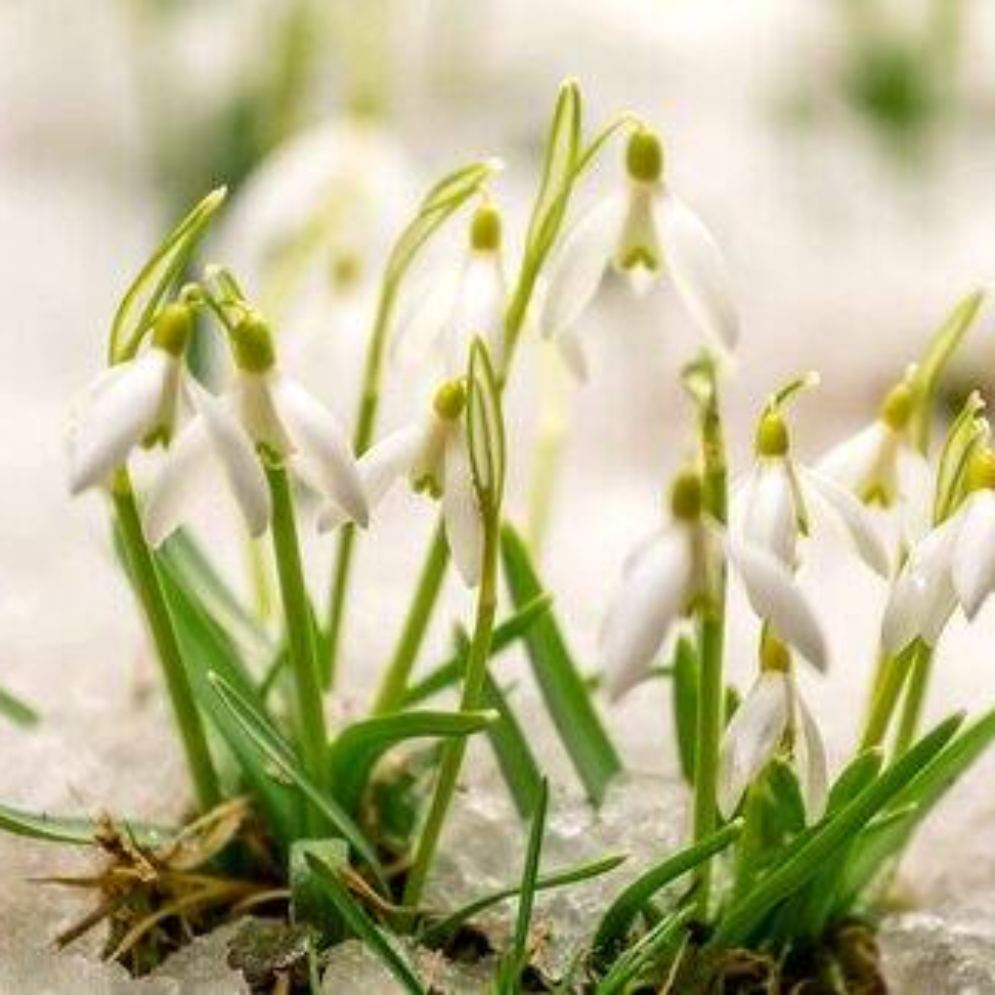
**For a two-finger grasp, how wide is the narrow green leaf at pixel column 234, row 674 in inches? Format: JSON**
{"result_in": 0.3}

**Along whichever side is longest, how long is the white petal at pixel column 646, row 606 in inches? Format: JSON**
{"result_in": 0.7}

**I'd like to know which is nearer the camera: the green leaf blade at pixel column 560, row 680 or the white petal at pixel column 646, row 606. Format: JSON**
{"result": "white petal"}

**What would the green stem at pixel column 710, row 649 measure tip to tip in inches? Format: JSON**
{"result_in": 2.4}

